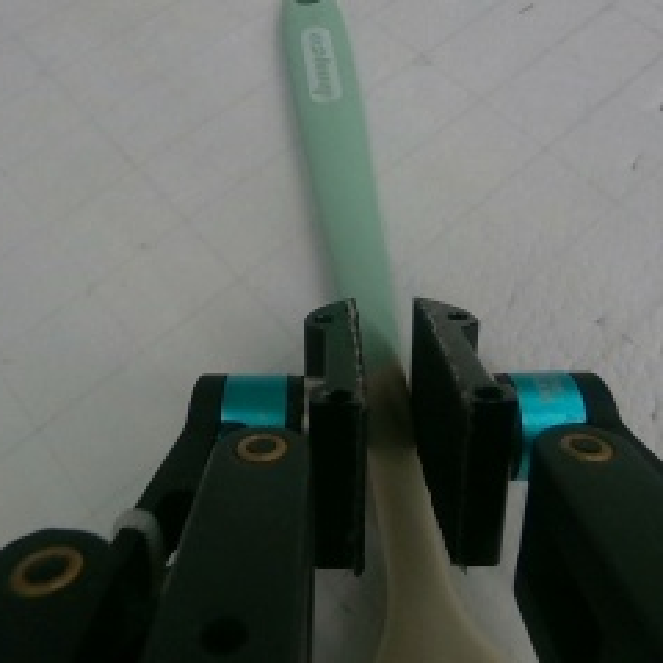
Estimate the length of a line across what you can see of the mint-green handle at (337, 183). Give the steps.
Real size ≈ 1.3 cm
Endpoints: (314, 188), (374, 176)
Size in the image = √((374 - 314)² + (188 - 176)²) = 61 px
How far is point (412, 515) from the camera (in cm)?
8.6
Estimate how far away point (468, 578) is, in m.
0.085
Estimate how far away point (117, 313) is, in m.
0.120
